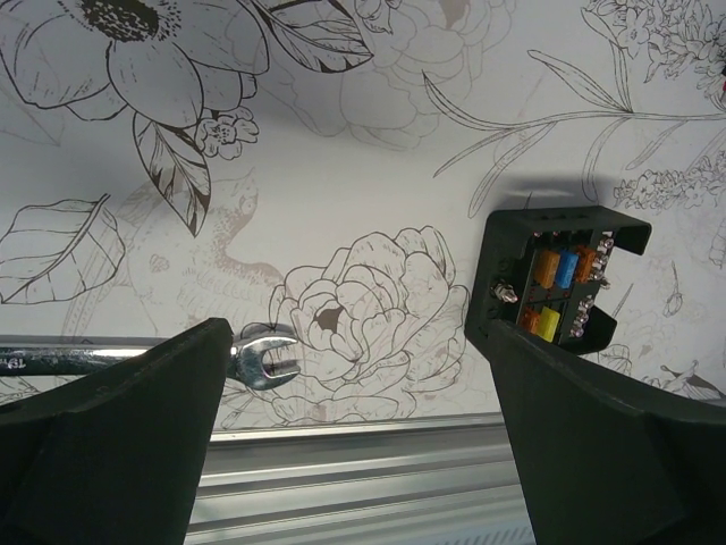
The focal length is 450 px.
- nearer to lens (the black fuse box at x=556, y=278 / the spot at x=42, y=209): the spot at x=42, y=209
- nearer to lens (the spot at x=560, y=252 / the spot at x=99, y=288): the spot at x=99, y=288
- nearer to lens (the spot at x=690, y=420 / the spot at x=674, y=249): the spot at x=690, y=420
